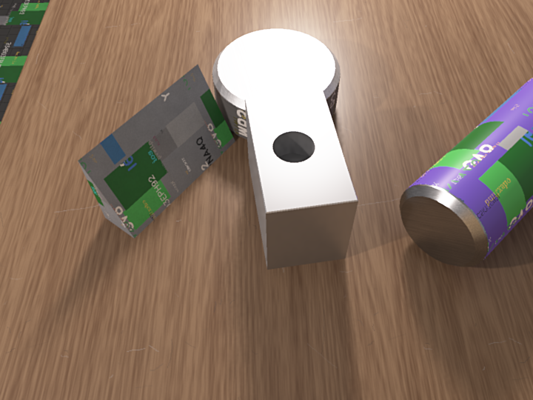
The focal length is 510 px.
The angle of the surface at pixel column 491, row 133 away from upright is 63°.
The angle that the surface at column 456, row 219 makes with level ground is 89°.
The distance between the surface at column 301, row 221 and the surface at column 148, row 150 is 4 inches.
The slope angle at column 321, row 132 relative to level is 0°.
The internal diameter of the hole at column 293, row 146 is 1 inch.
